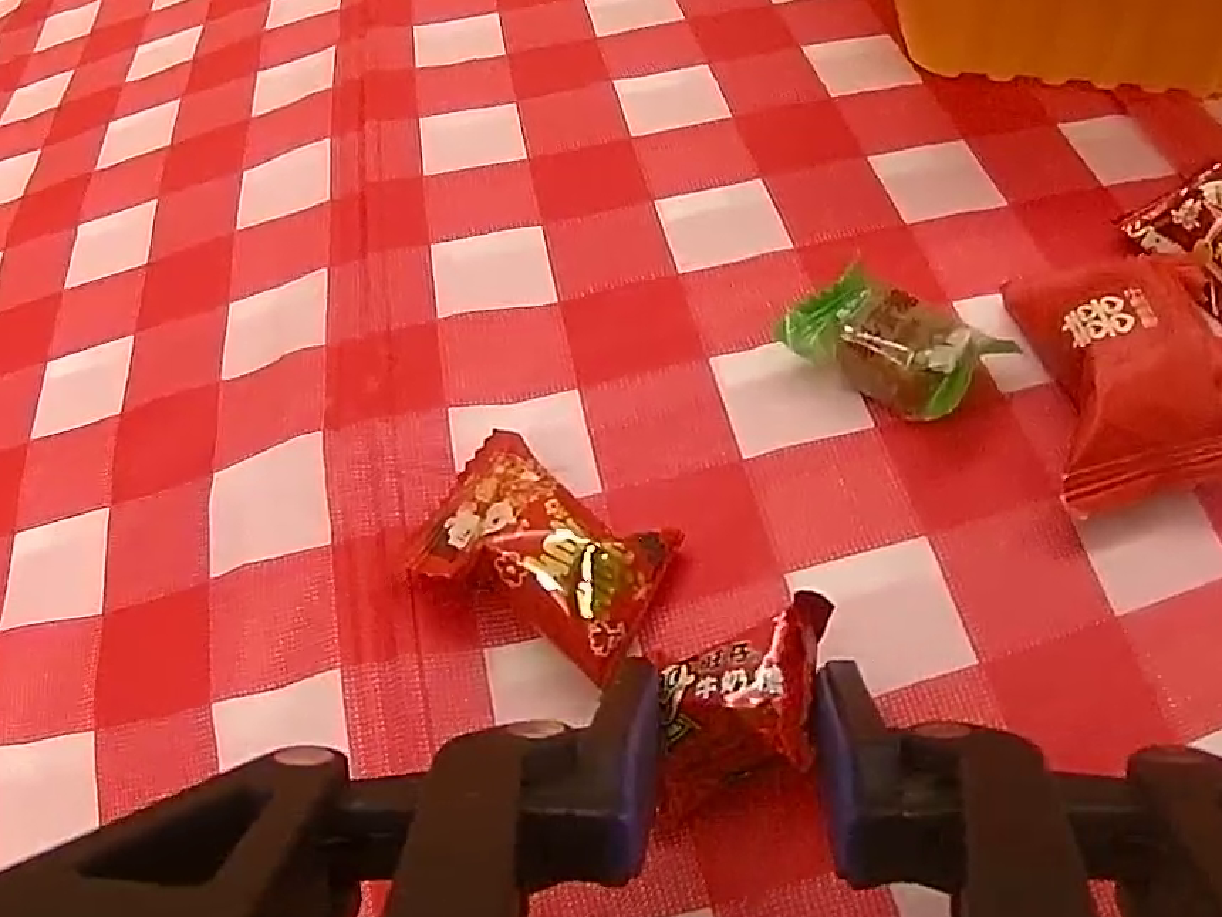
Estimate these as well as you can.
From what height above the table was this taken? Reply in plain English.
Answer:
It's 17.0 cm up.
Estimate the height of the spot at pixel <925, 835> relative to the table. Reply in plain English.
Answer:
Its height is 7.1 cm.
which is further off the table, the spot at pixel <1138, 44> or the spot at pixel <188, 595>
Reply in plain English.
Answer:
The spot at pixel <1138, 44> is higher.
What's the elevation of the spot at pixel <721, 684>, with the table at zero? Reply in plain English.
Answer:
Its height is 1.9 cm.
